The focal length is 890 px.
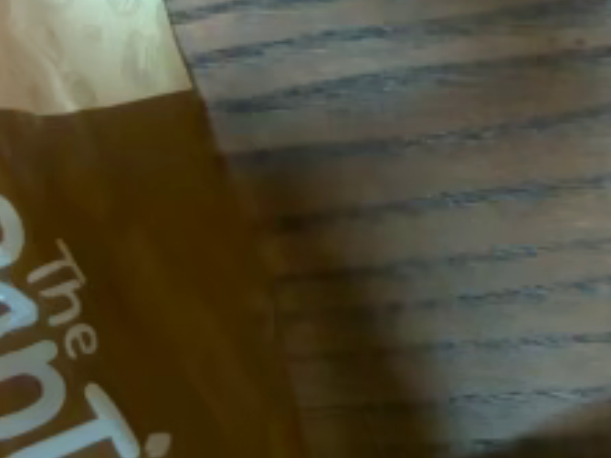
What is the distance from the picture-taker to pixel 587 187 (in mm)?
131

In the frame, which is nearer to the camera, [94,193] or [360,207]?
[94,193]

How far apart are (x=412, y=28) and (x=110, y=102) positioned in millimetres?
44

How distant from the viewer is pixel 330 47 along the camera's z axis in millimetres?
134

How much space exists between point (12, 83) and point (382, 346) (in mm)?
70

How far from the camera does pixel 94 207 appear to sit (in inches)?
4.18

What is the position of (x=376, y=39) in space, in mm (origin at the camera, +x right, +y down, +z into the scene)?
(11, -28, 132)

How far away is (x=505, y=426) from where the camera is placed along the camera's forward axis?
144 mm

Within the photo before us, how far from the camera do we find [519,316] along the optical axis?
0.454 ft

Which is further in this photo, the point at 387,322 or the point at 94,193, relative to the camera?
the point at 387,322

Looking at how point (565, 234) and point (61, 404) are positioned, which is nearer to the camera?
point (61, 404)

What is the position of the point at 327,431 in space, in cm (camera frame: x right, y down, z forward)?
(0.4, 3.3, 15.1)

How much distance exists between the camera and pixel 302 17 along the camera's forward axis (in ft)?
0.439

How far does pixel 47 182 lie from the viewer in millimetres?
102

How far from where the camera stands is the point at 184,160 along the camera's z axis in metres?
0.132

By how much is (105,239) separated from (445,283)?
0.057 m

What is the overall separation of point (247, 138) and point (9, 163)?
0.158ft

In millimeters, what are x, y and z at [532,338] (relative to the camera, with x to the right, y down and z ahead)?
(36, 17, 139)

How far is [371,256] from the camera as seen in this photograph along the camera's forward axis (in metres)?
0.141

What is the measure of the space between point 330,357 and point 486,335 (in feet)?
0.084
